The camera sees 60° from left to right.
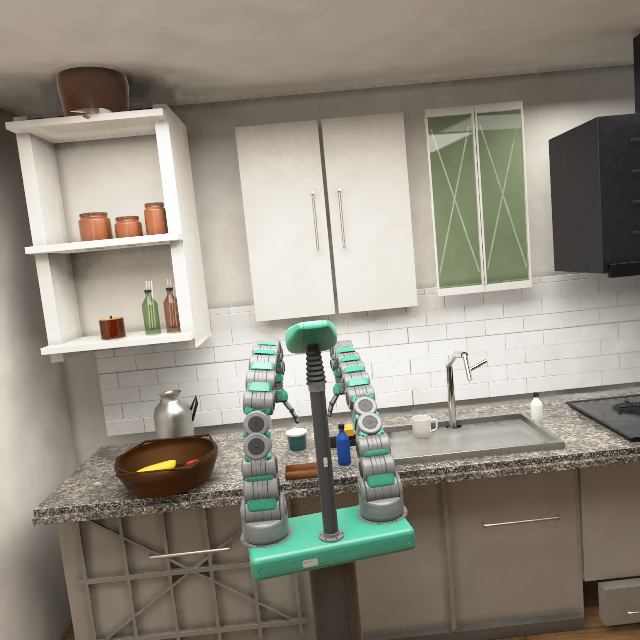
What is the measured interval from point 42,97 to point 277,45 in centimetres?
121.7

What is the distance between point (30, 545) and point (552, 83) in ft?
11.780

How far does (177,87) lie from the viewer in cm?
270.3

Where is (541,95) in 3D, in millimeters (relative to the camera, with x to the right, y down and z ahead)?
(1223, -1239, 3051)

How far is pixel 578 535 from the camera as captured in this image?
2539 mm

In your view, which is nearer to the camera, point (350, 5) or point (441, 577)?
point (350, 5)

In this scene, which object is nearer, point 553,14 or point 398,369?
point 553,14

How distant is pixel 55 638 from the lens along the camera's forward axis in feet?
9.112

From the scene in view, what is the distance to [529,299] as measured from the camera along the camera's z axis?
10.263ft

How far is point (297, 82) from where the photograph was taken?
280.5 cm

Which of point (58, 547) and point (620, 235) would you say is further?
point (58, 547)

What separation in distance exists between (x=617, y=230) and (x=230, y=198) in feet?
6.344

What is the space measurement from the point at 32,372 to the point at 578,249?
2.778 metres

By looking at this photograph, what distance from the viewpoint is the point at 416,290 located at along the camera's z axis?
298.7 cm

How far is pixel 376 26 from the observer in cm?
219.7

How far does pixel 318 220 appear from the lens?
9.608 feet

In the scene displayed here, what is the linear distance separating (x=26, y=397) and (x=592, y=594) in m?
2.996

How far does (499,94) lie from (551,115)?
31.5 cm

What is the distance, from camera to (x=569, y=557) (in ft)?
8.367

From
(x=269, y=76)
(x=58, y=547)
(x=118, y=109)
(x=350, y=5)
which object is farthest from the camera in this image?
(x=58, y=547)

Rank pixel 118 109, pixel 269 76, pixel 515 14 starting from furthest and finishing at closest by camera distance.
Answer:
pixel 269 76, pixel 118 109, pixel 515 14

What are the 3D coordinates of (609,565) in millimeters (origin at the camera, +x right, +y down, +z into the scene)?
(1330, 1128, 2539)

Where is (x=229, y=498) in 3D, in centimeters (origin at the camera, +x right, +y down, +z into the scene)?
(-37.2, 73.3, 227.1)
